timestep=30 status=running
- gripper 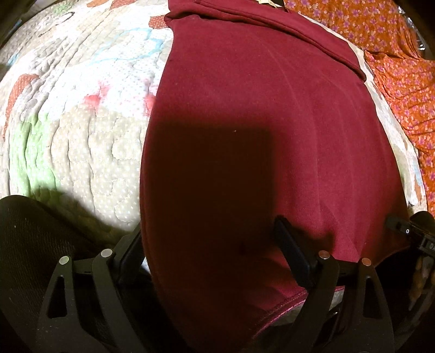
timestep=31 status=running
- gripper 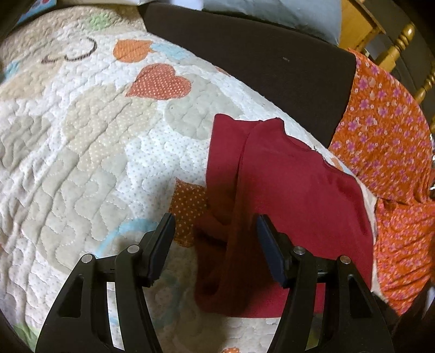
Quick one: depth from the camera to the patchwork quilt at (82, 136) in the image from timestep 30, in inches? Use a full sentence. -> From where the picture was taken, the patchwork quilt at (82, 136) in the image from timestep 30 is about 3.6 inches away.
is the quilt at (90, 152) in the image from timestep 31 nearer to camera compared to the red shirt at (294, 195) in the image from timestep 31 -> yes
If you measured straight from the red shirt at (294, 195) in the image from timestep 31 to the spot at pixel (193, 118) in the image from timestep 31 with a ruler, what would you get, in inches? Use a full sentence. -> The estimated distance from the spot at pixel (193, 118) in the image from timestep 31 to the red shirt at (294, 195) in the image from timestep 31 is 5.8 inches.
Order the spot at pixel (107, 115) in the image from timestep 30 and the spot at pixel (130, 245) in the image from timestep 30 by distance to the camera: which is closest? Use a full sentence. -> Looking at the spot at pixel (107, 115) in the image from timestep 30 and the spot at pixel (130, 245) in the image from timestep 30, the camera sits closer to the spot at pixel (130, 245) in the image from timestep 30.
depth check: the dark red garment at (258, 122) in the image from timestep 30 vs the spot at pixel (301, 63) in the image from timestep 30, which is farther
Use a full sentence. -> Depth comparison of the dark red garment at (258, 122) in the image from timestep 30 and the spot at pixel (301, 63) in the image from timestep 30: the farther is the spot at pixel (301, 63) in the image from timestep 30.
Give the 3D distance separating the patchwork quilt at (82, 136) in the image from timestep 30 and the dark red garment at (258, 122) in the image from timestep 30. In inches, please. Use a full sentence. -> The 3D distance between the patchwork quilt at (82, 136) in the image from timestep 30 and the dark red garment at (258, 122) in the image from timestep 30 comes to 5.2 inches.
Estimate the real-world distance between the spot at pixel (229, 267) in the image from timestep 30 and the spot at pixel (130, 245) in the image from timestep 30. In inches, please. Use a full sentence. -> The spot at pixel (229, 267) in the image from timestep 30 and the spot at pixel (130, 245) in the image from timestep 30 are 2.3 inches apart.
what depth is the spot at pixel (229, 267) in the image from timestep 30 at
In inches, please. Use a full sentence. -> From the look of it, the spot at pixel (229, 267) in the image from timestep 30 is 3.6 inches from the camera.
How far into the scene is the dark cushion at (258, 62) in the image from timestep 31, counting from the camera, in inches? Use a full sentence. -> From where the picture was taken, the dark cushion at (258, 62) in the image from timestep 31 is about 12.1 inches away.
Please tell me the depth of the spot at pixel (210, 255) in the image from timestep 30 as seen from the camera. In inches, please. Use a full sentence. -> The estimated depth of the spot at pixel (210, 255) in the image from timestep 30 from the camera is 3.6 inches.
